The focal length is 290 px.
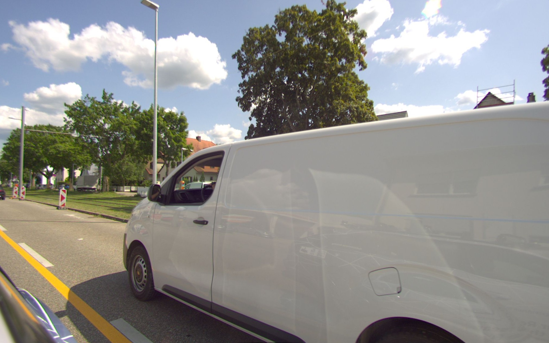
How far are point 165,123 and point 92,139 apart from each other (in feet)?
75.9

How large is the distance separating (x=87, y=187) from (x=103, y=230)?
43.2 meters

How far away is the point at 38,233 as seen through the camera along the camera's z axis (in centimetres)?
914

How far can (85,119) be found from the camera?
125 feet

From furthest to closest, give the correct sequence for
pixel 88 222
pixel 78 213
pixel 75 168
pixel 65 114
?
pixel 75 168, pixel 65 114, pixel 78 213, pixel 88 222

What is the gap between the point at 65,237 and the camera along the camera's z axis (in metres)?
8.25

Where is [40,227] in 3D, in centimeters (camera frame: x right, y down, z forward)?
(-838, 202, 1039)

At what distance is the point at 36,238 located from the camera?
8.02m

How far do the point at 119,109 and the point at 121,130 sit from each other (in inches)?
256

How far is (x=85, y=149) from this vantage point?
43.3 metres

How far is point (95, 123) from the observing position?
37.7 meters

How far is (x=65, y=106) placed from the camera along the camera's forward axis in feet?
122

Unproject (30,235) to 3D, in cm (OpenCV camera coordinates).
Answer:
(-727, 191, 865)

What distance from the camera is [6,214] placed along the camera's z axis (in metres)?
15.0

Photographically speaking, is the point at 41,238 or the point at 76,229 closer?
the point at 41,238

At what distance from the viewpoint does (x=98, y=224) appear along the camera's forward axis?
11.8m

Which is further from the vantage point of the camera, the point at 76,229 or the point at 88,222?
the point at 88,222

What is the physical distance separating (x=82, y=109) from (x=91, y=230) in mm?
34591

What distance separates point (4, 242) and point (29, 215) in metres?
8.99

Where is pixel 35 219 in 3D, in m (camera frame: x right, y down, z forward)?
(-10.59, 2.16, 12.88)

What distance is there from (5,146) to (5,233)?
6802 centimetres

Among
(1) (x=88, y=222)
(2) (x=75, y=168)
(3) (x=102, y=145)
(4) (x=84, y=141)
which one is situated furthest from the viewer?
(2) (x=75, y=168)

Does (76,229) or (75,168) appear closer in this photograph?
(76,229)
